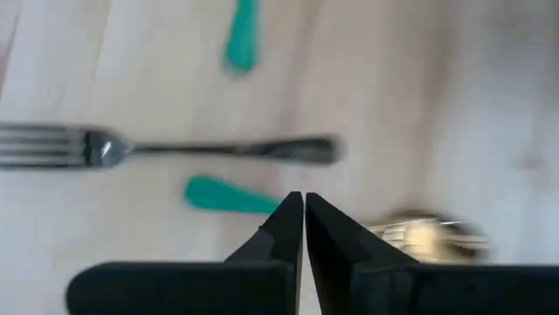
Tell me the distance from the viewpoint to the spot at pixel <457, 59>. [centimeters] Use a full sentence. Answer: Along the camera's viewing axis, the spot at pixel <457, 59> is 21.5 centimeters out.
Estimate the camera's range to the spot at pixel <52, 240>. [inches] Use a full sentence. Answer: The camera sees the spot at pixel <52, 240> at a depth of 6.3 inches.
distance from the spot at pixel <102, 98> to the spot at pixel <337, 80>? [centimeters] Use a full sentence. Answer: The real-world distance between the spot at pixel <102, 98> and the spot at pixel <337, 80> is approximately 14.8 centimeters.
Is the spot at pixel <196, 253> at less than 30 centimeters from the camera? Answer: yes
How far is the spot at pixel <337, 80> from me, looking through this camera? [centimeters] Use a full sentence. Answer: From where the picture was taken, the spot at pixel <337, 80> is about 19.5 centimeters away.
